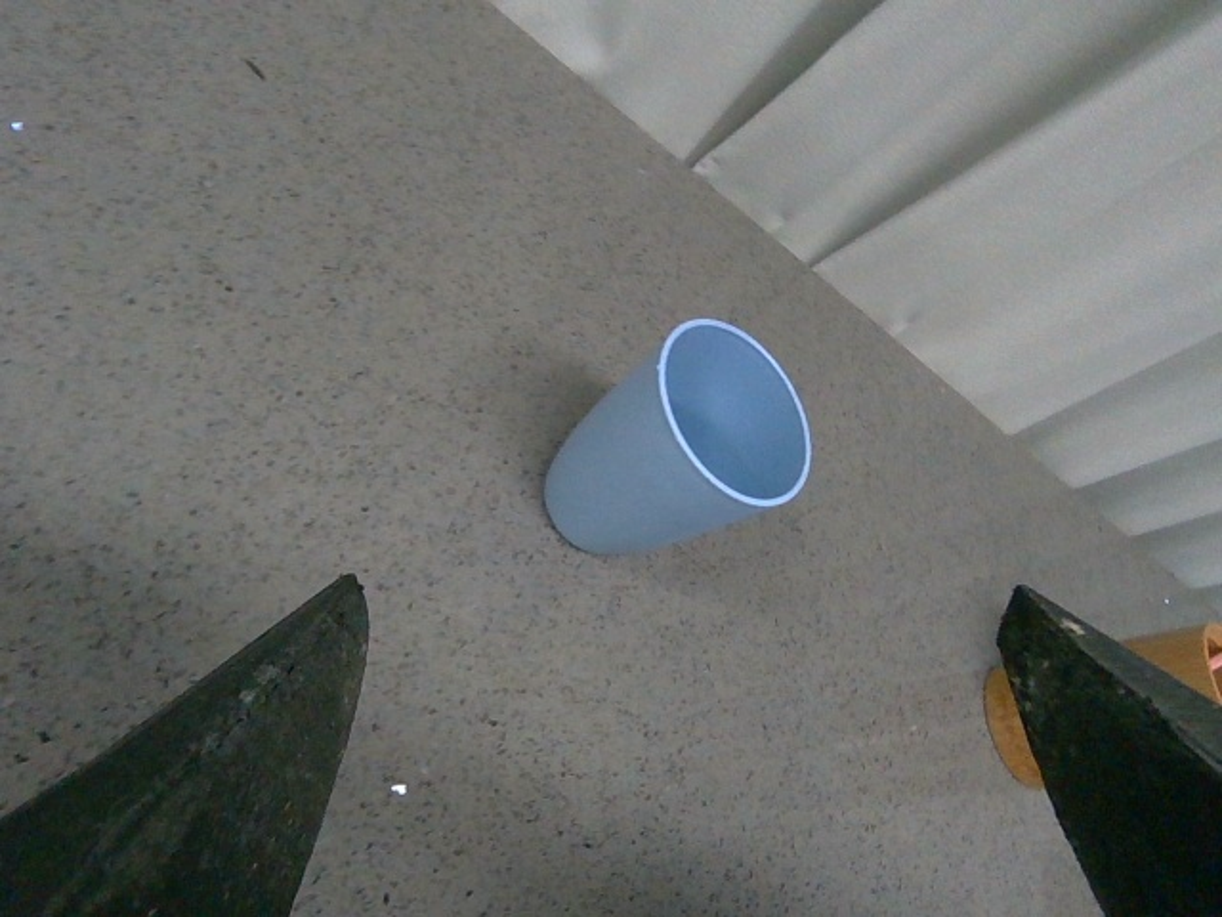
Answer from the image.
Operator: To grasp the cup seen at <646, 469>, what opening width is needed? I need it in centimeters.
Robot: 7.0 cm
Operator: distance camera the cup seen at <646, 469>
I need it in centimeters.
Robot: 28.1 cm
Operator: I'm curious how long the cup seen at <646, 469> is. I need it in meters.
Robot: 0.113 m
